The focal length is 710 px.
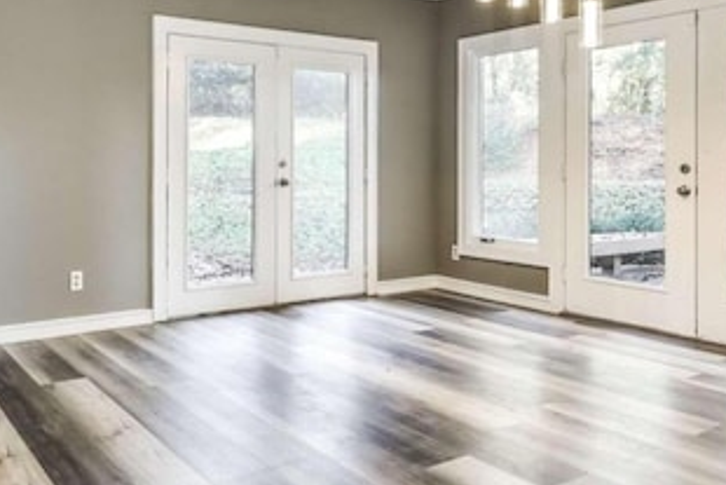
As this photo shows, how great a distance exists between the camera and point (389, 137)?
6.21 metres

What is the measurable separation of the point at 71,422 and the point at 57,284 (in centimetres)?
169

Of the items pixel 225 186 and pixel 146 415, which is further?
pixel 225 186

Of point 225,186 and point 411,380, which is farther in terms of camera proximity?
point 225,186

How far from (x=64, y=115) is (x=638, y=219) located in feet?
12.9

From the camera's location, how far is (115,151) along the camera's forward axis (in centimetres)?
463

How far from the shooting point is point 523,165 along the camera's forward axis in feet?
19.2

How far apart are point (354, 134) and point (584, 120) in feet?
5.86

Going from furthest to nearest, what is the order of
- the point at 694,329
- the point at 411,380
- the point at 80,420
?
1. the point at 694,329
2. the point at 411,380
3. the point at 80,420

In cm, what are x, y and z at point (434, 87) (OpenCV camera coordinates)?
(62, -141, 646)

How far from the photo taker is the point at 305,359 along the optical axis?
4.10m

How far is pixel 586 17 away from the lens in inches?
123

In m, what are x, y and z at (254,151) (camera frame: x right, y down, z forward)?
(-0.84, -0.70, 5.31)

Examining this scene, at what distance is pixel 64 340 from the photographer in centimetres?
432

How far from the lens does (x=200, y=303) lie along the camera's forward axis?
5131 millimetres

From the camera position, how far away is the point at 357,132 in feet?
19.6

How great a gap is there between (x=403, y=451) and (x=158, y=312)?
8.54ft

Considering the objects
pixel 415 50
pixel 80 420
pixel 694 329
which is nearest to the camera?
pixel 80 420

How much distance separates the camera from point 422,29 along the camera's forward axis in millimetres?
6356

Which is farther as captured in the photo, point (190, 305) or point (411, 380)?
point (190, 305)

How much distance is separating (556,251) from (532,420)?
8.40ft

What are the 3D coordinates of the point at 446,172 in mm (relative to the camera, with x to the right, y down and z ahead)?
(718, -644, 6465)

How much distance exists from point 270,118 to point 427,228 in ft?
6.37
